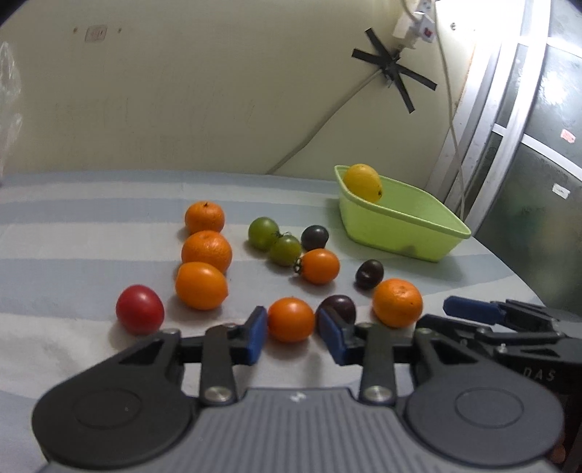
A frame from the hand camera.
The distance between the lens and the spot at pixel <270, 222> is 23.9 cm.
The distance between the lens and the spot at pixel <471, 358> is 7.0 cm.
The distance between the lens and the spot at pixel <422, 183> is 64.0 cm.
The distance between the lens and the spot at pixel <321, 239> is 25.9 cm.
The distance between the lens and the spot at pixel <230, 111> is 37.1 cm.
